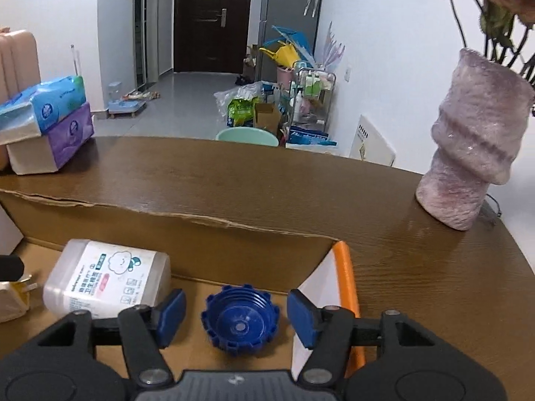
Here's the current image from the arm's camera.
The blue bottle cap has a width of 53 millimetres.
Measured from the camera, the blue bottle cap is 193 millimetres away.
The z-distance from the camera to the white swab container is 169 millimetres.
